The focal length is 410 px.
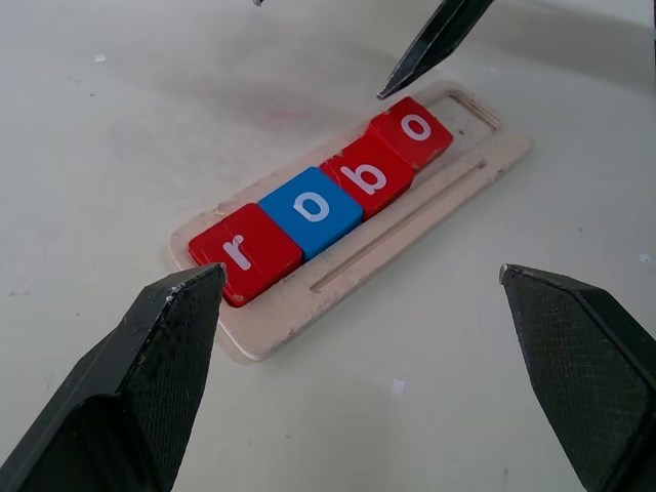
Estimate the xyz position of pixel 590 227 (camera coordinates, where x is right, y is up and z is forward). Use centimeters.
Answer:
(12.1, 0.9, 18.4)

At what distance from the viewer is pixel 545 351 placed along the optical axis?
8.4 cm

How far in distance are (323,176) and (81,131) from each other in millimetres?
111

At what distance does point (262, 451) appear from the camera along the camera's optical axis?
12.4cm

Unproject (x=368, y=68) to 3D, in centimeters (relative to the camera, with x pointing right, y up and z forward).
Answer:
(2.2, 9.9, 22.2)

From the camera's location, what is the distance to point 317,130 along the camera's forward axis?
195 millimetres

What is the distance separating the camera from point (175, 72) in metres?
0.204

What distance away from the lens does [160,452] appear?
0.066m

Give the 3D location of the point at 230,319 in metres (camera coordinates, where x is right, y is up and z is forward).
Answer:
(-0.034, -0.025, 0.139)

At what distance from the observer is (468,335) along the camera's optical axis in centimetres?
15.2

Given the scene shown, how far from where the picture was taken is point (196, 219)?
16.0 centimetres

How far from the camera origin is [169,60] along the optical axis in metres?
0.207

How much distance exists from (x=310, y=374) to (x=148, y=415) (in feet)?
0.262

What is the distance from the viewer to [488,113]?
214 millimetres

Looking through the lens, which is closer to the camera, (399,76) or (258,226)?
(258,226)

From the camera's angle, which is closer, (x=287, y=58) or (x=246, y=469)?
(x=246, y=469)

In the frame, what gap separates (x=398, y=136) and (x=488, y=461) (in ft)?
0.438

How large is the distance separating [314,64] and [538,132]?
125 mm

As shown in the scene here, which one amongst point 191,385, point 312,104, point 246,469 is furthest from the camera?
point 312,104

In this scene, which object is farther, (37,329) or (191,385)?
(37,329)

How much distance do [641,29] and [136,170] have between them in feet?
1.120

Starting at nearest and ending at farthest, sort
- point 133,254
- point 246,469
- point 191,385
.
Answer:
point 191,385 → point 246,469 → point 133,254

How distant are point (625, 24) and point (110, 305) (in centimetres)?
36.4
